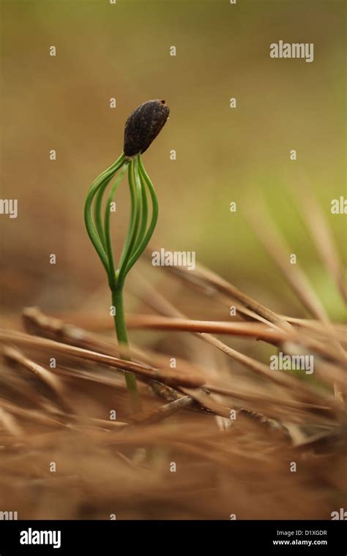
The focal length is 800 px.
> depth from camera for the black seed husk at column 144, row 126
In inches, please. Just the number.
4.0
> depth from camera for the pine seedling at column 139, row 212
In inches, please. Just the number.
4.2
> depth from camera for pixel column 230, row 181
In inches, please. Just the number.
6.3
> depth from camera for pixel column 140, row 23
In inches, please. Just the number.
6.0
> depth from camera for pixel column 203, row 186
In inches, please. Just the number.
6.3
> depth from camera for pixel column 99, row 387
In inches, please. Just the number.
4.5
